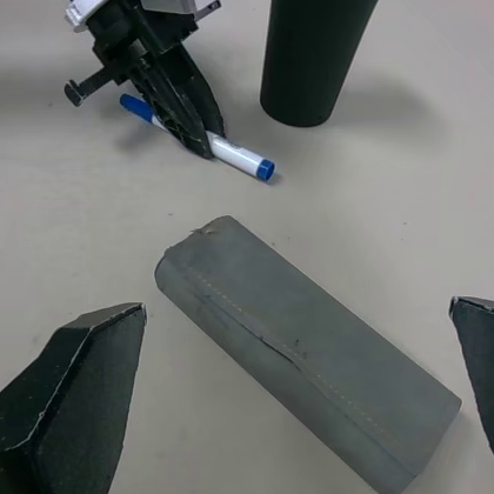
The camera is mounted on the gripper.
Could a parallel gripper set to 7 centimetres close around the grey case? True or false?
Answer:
True
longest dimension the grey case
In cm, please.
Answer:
Around 15.0 centimetres
